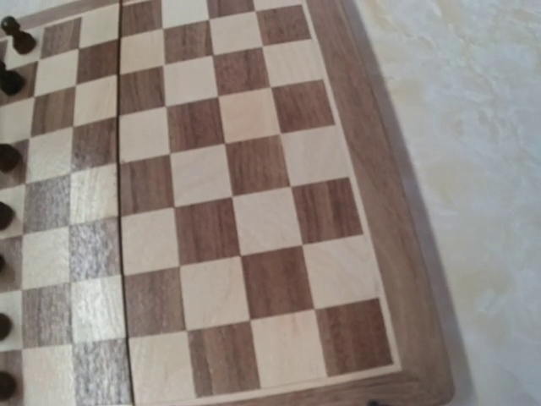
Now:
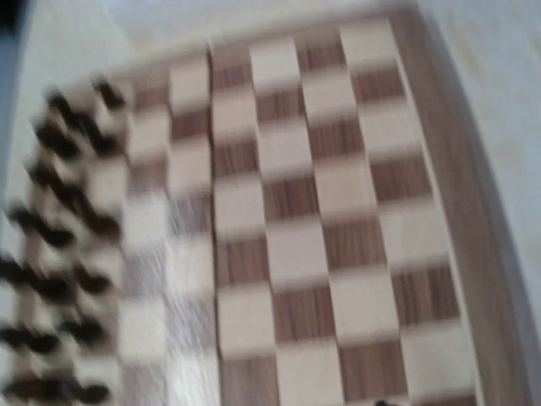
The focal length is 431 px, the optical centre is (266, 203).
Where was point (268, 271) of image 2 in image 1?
[172, 197]
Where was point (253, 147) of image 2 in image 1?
[160, 84]
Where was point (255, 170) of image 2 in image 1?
[162, 105]
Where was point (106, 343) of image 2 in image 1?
[9, 278]
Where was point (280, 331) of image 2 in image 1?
[184, 252]
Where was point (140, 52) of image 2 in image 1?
[53, 5]
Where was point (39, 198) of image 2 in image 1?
out of view
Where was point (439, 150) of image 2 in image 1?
[339, 83]
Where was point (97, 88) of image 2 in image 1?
[7, 29]
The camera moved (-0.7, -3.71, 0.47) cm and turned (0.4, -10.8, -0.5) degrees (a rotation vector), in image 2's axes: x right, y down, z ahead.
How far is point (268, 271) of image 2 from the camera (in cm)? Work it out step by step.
In image 1: (172, 197)
Lens distortion: small
Without the rotation = (172, 197) rotated by (-0.4, 10.8, 0.5) degrees = (255, 200)
Shift in y = 200 − 271 = -71 px
Pixels from centre = 200 − 203 = -3 px
Depth = (focal length × move down − pixels from centre × move ahead) / shift = (431 × (-3.71) − (-3) × 0.47) / (-71) = (-1599.01 − (-1.41)) / (-71) = -1597.6 / (-71) = 22.5 cm
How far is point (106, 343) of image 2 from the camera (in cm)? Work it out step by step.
In image 1: (9, 278)
Lens distortion: too large to triangulate
Estimated depth ≈ 22.6 cm
